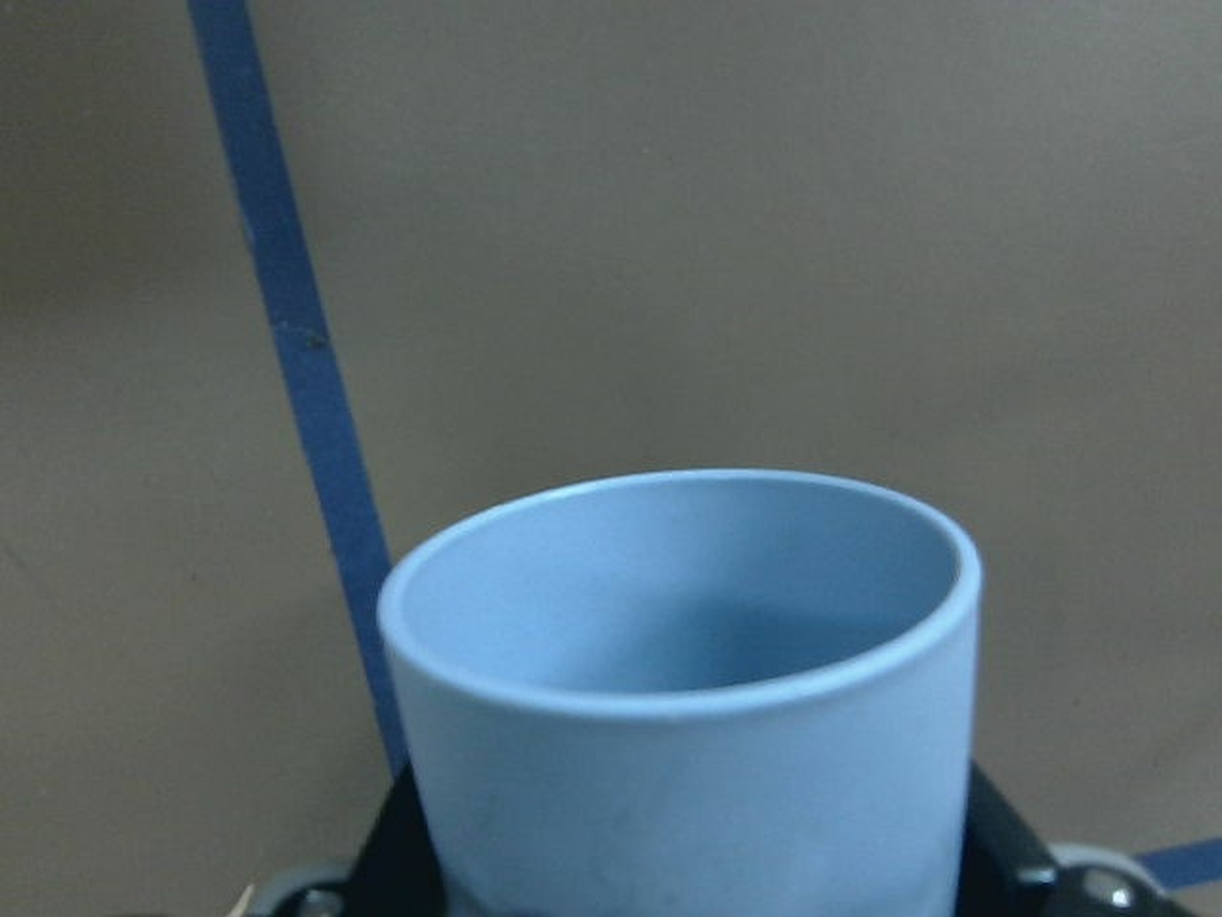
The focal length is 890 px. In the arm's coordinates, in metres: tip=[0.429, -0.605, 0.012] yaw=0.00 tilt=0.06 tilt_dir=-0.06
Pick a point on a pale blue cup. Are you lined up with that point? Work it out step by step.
Pale blue cup: pixel (688, 705)
Where the gripper would land: (671, 748)
Offset right in the picture ≈ -0.006 m
Offset up in the picture ≈ 0.038 m
Picture right, in the arm's axes = (cos(yaw), sin(yaw)) = (cos(0.00), sin(0.00)) = (1.000, 0.000)
Picture up, in the arm's axes = (-sin(yaw), cos(yaw)) = (0.000, 1.000)
Move = offset right × picture right + offset up × picture up = -0.006 × (1.000, 0.000) + 0.038 × (0.000, 1.000) = (-0.006, 0.038) m
Target = tip + move = (0.429, -0.605) + (-0.006, 0.038) = (0.423, -0.567) m
Distance to move = √((-0.006)² + 0.038²) = 0.038 m
Lined up (within 0.02 m)? 0.038 ≥ 0.02, so no
